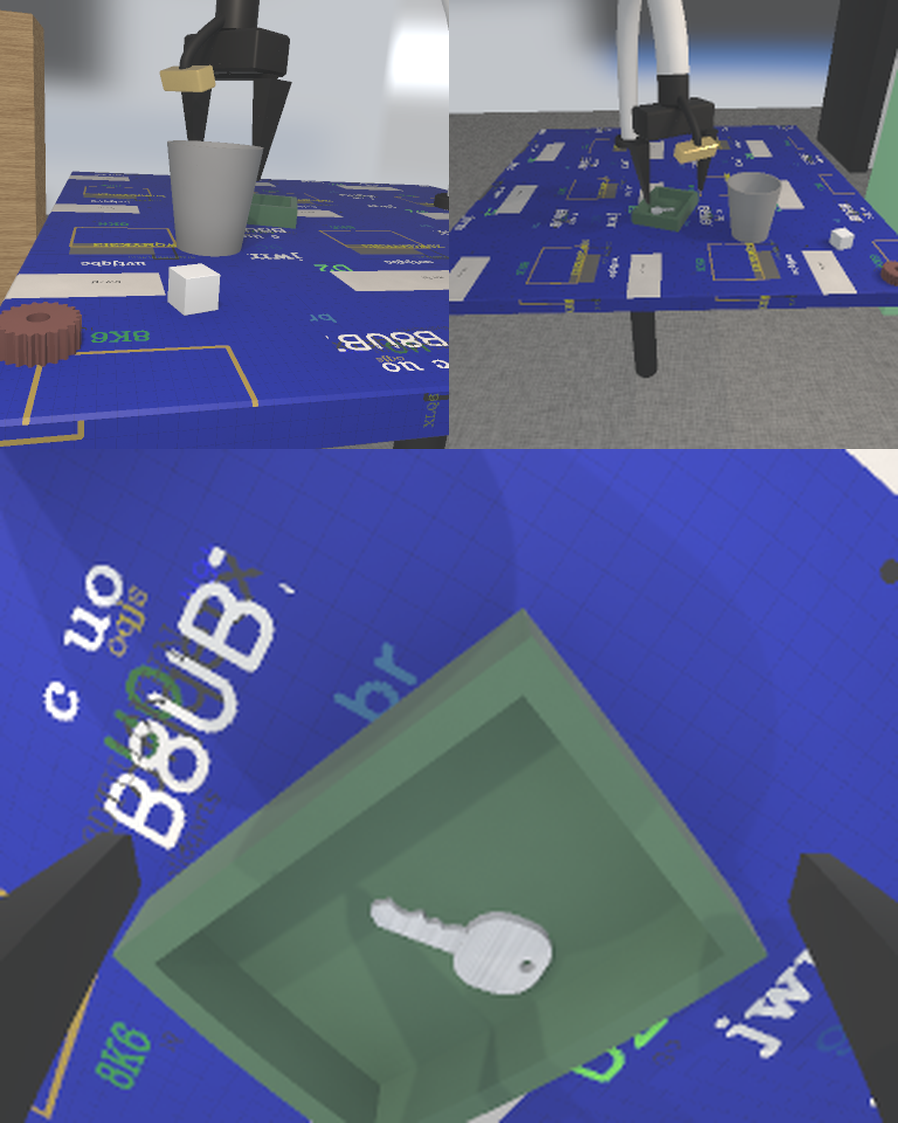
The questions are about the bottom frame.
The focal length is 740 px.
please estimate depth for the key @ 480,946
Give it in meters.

~0.180 metres.

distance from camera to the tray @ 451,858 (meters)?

~0.173 metres.

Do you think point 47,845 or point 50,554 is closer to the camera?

Point 50,554.

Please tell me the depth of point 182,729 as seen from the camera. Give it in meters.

~0.164 metres.

